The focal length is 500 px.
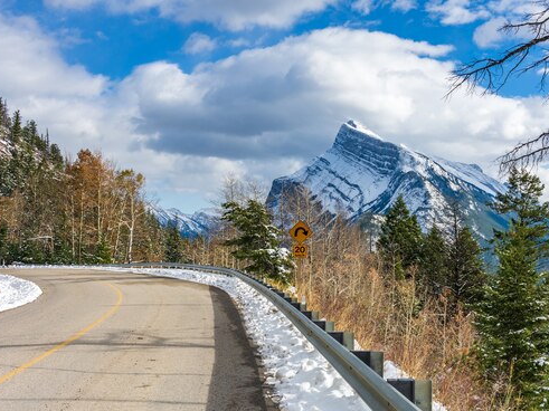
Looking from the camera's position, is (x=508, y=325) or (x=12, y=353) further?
(x=508, y=325)

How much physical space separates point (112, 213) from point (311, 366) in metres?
45.8

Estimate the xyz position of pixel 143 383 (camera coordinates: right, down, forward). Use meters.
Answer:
(-1.72, 2.35, 6.64)

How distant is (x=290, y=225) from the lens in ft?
139

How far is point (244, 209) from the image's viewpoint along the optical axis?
3159 centimetres

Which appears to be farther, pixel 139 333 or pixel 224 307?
pixel 224 307

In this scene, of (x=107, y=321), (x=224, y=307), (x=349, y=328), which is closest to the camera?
(x=349, y=328)

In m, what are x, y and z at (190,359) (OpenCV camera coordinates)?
(-1.37, 2.53, 8.24)

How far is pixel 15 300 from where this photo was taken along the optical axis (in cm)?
1778

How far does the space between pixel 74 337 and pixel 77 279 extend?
1811 cm

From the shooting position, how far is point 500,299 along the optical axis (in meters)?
22.6

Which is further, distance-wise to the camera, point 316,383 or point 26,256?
point 26,256

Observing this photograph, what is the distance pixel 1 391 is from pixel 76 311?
8734 mm

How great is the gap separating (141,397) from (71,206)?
49.7 metres

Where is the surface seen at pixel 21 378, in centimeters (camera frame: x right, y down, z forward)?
(-346, 237, 700)

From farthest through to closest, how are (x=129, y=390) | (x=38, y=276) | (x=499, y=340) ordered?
(x=38, y=276), (x=499, y=340), (x=129, y=390)

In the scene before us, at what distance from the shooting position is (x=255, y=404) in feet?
18.9

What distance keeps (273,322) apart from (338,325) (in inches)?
83.8

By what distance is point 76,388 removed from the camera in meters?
6.45

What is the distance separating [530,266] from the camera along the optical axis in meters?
23.0

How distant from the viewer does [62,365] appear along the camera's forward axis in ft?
25.4

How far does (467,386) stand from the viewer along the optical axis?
29.9 ft

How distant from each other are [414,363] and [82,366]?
16.7 ft
